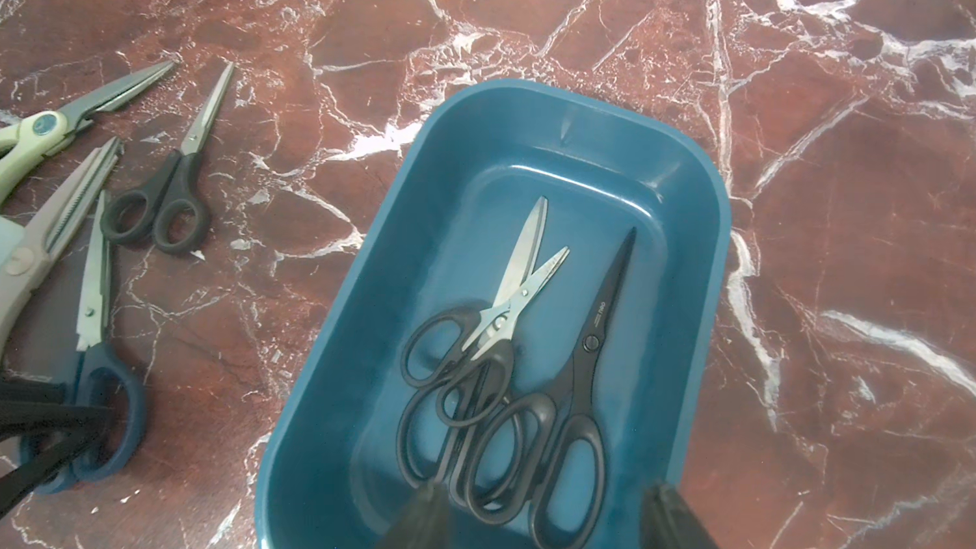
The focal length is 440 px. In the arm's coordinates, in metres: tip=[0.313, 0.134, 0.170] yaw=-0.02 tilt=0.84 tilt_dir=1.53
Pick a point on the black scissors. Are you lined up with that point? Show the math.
Black scissors: at (541, 459)
Spot straight below the gripper: (537, 469)
Offset right in the image: about 0.003 m
Offset up in the image: about 0.004 m
Image right, in the arm's axes = (cos(yaw), sin(yaw)) = (cos(-0.02), sin(-0.02)) = (1.000, -0.020)
Image up, in the arm's axes = (-sin(yaw), cos(yaw)) = (0.020, 1.000)
Move = offset right * image right + offset up * image up = 0.003 * (1.000, -0.020) + 0.004 * (0.020, 1.000) = (0.003, 0.004) m
Target = tip + move = (0.313, 0.134) + (0.003, 0.004) = (0.316, 0.138) m
Length of the move = sqrt(0.003^2 + 0.004^2) = 0.005 m
Lined up (within 0.02 m)? 0.005 < 0.02, so yes
